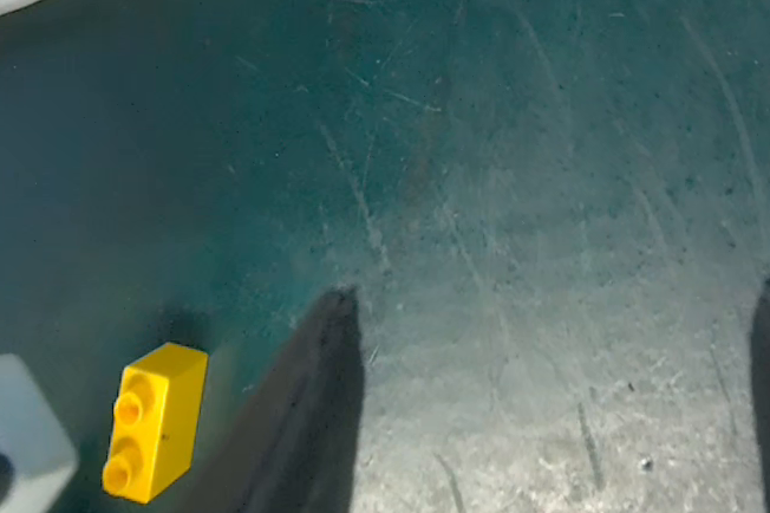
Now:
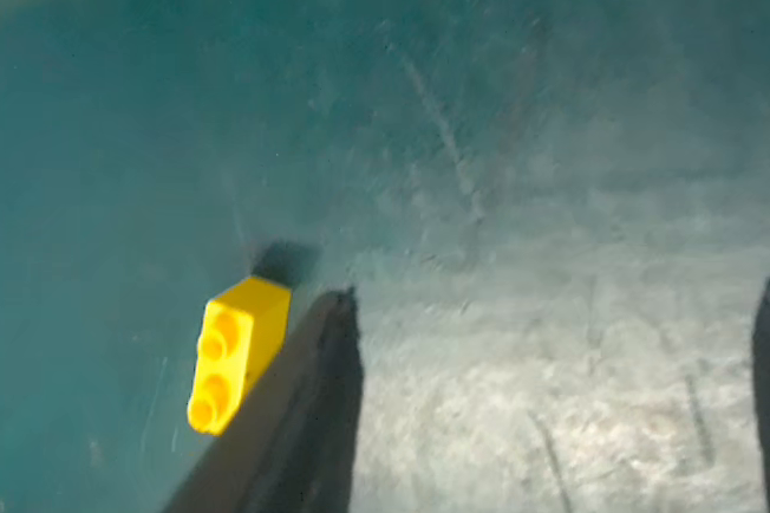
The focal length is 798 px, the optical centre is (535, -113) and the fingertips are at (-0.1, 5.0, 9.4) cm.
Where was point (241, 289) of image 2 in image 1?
[159, 353]
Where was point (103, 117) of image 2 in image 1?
[23, 193]
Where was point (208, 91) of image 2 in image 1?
[126, 162]
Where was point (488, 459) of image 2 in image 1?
[396, 505]
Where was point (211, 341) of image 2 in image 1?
[127, 404]
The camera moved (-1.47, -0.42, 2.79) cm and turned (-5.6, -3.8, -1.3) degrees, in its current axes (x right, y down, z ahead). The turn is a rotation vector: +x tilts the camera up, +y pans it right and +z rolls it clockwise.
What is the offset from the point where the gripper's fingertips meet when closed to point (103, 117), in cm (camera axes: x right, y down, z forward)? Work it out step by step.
Match in image 1: (23, 193)
Lens distortion: small, but non-square pixels can throw off triangulation
Estimated depth ≈ 26.0 cm
Right of the camera ≈ -14.2 cm
Down from the camera ≈ 7.0 cm
Offset = (right, down, depth) − fingertips = (-14.2, 7.0, 26.0) − (-0.1, 5.0, 9.4) = (-14.1, 2.0, 16.6) cm
Between the fingers? no
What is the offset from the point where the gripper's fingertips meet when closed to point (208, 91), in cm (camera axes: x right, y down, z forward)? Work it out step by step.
Match in image 1: (126, 162)
Lens distortion: small, but non-square pixels can throw off triangulation
Estimated depth ≈ 25.0 cm
Right of the camera ≈ -10.3 cm
Down from the camera ≈ 6.0 cm
Offset = (right, down, depth) − fingertips = (-10.3, 6.0, 25.0) − (-0.1, 5.0, 9.4) = (-10.2, 1.0, 15.6) cm
Between the fingers? no
